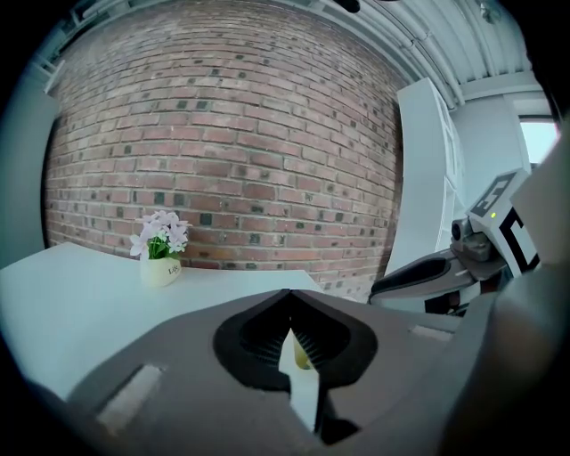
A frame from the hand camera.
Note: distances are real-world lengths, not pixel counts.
| point (253, 195) / point (244, 244) distance | 17.7 cm. |
| point (271, 201) or point (382, 146) nearer camera | Point (271, 201). |
| depth to point (253, 195) | 44.8 cm. |
